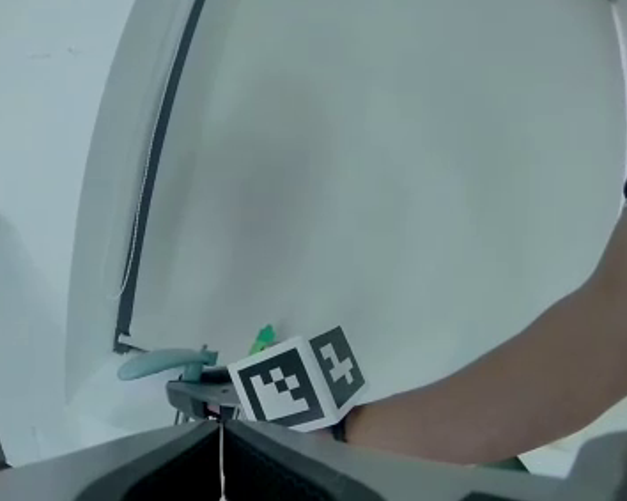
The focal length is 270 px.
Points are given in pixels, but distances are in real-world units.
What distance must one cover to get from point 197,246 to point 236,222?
0.321 ft

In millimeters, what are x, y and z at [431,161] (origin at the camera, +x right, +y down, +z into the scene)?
(266, -196, 612)

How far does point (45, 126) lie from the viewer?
24.4 cm

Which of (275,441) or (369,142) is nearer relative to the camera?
(275,441)

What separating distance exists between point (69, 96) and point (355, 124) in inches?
20.08

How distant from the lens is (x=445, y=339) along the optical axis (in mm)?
686

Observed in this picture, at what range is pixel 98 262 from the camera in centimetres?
36.3

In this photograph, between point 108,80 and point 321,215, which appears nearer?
point 108,80

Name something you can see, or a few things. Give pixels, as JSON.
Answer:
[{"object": "teal handle", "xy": [160, 362]}]

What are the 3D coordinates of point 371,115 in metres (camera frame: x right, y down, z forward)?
(0.129, -0.279, 0.565)

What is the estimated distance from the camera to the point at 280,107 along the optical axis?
1.701 feet

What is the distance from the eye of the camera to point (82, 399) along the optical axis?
1.122ft

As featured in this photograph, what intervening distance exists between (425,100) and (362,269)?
408mm

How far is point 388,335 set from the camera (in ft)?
2.121

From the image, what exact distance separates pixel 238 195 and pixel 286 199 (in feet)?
0.316

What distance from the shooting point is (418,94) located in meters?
0.588

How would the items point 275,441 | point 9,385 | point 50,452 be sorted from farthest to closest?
point 50,452 > point 9,385 > point 275,441

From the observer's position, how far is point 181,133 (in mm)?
480
